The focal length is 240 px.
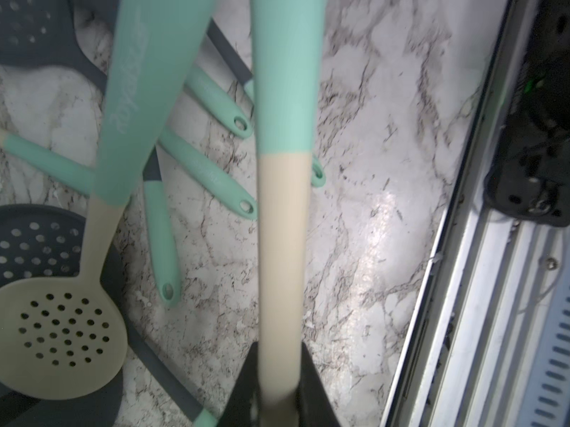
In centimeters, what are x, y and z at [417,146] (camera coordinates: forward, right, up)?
(21.8, 11.7, 5.6)

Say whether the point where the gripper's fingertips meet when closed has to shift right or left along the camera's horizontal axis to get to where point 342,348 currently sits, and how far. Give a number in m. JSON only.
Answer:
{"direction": "right", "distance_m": 0.054}

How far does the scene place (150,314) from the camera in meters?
0.20

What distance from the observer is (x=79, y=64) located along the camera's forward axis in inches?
7.84

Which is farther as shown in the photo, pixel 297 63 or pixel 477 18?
pixel 477 18

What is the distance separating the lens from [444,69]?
8.69 inches

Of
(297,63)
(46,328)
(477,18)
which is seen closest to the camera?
(297,63)

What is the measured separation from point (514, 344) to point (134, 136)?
32.4 centimetres

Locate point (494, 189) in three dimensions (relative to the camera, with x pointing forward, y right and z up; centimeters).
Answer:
(21.1, 17.6, 1.9)

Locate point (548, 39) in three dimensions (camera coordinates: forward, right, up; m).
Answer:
(0.204, 0.210, 0.131)

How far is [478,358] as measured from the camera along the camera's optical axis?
0.22m

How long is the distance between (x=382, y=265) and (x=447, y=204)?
77mm

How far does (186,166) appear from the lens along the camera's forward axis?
0.661ft

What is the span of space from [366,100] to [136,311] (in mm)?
269

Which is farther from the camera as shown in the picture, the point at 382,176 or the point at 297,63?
the point at 382,176

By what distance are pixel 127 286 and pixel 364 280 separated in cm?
21.1

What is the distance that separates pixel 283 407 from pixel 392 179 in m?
0.19

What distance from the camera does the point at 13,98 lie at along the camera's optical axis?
0.20 metres

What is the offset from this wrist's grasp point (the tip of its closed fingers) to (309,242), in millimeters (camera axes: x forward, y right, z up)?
(118, 26, 28)

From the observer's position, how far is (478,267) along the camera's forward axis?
21.9 centimetres

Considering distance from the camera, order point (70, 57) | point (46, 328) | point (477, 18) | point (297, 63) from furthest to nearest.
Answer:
point (477, 18) → point (70, 57) → point (46, 328) → point (297, 63)

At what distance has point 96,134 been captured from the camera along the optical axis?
20.6 centimetres

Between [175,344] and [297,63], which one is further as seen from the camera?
[175,344]

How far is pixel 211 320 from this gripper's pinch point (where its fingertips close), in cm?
13.4

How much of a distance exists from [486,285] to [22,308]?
14.33 inches

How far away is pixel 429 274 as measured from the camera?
0.22 m

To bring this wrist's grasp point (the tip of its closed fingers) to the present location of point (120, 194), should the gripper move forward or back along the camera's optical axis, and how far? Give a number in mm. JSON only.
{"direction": "forward", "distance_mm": 35}
